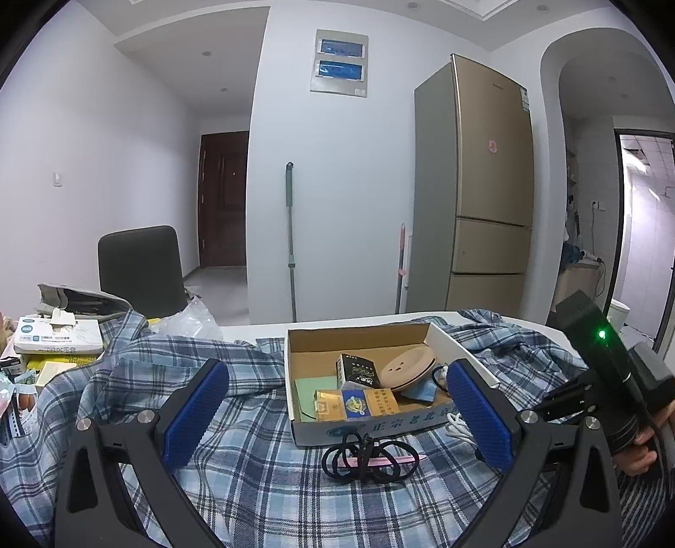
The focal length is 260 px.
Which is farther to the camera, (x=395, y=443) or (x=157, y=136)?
(x=157, y=136)

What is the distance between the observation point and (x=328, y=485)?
16.8cm

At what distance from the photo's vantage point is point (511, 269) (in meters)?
1.120

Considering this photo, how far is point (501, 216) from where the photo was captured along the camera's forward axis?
3.393 ft

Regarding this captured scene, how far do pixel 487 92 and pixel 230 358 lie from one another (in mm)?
1415

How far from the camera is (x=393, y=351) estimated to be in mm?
391

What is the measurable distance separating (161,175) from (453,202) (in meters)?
2.880

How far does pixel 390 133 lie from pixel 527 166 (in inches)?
31.15

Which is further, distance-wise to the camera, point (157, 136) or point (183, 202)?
point (183, 202)

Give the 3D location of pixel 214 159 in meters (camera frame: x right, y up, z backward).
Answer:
(-1.887, 1.776, -3.432)

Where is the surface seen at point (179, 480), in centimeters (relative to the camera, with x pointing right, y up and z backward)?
(-14.0, -17.8, -14.2)

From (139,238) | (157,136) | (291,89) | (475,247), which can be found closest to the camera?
(139,238)

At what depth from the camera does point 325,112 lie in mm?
1256

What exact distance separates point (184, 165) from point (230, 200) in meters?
0.929

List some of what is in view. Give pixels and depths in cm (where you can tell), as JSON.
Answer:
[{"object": "box", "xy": [382, 425], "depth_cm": 21.5}, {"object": "fridge", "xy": [475, 193], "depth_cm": 98.9}, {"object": "tissue pack", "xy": [58, 338]}, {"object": "mop", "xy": [290, 240], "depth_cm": 137.1}, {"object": "dark chair", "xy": [141, 270], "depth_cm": 76.9}]

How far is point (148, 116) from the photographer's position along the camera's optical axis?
5.641ft

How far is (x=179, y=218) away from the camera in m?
2.925

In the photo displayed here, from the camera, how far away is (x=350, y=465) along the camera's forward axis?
0.591 ft
